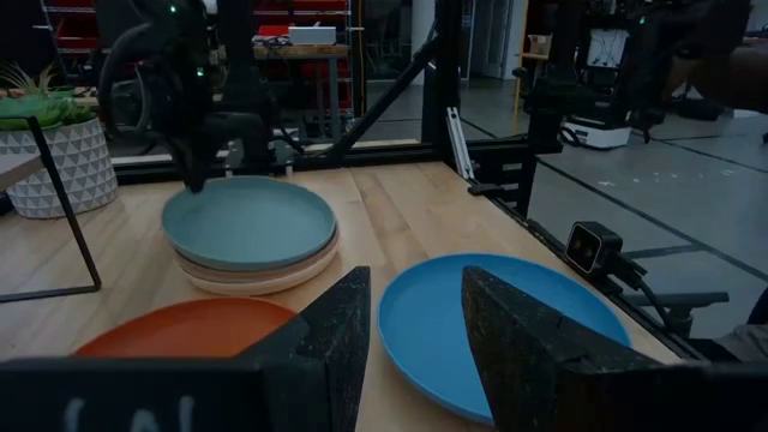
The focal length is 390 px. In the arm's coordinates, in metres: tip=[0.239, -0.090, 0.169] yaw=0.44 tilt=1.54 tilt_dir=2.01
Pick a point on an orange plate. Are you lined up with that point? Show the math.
Orange plate: pixel (211, 328)
Going straight down, the gripper lands: below the image
Error right in the image ≈ -0.159 m
Error up in the image ≈ 0.180 m
Image right, in the arm's axes = (cos(yaw), sin(yaw)) = (cos(0.44), sin(0.44)) = (0.905, 0.426)
Image up, in the arm's axes = (-sin(yaw), cos(yaw)) = (-0.426, 0.905)
Move = error right × image right + error up × image up = -0.159 × (0.905, 0.426) + 0.180 × (-0.426, 0.905) = (-0.221, 0.095) m
Goal = tip + move = (0.239, -0.090) + (-0.221, 0.095) = (0.018, 0.005) m
Distance to move = √((-0.221)² + 0.095²) = 0.241 m
Lined up (within 0.02 m)? 0.241 ≥ 0.02, so no
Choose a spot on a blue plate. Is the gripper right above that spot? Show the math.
Blue plate: pixel (255, 223)
Going straight down, the gripper lands: below the image
Error right in the image ≈ -0.165 m
Error up in the image ≈ 0.326 m
Image right, in the arm's axes = (cos(yaw), sin(yaw)) = (cos(0.44), sin(0.44)) = (0.905, 0.426)
Image up, in the arm's axes = (-sin(yaw), cos(yaw)) = (-0.426, 0.905)
Move = error right × image right + error up × image up = -0.165 × (0.905, 0.426) + 0.326 × (-0.426, 0.905) = (-0.288, 0.225) m
Goal = tip + move = (0.239, -0.090) + (-0.288, 0.225) = (-0.049, 0.135) m
Distance to move = √((-0.288)² + 0.225²) = 0.365 m
Lined up (within 0.02 m)? 0.365 ≥ 0.02, so no
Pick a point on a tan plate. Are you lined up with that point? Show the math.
Tan plate: pixel (211, 275)
Going straight down, the gripper lands: below the image
Error right in the image ≈ -0.181 m
Error up in the image ≈ 0.236 m
Image right, in the arm's axes = (cos(yaw), sin(yaw)) = (cos(0.44), sin(0.44)) = (0.905, 0.426)
Image up, in the arm's axes = (-sin(yaw), cos(yaw)) = (-0.426, 0.905)
Move = error right × image right + error up × image up = -0.181 × (0.905, 0.426) + 0.236 × (-0.426, 0.905) = (-0.264, 0.136) m
Goal = tip + move = (0.239, -0.090) + (-0.264, 0.136) = (-0.025, 0.046) m
Distance to move = √((-0.264)² + 0.136²) = 0.297 m
Lined up (within 0.02 m)? 0.297 ≥ 0.02, so no
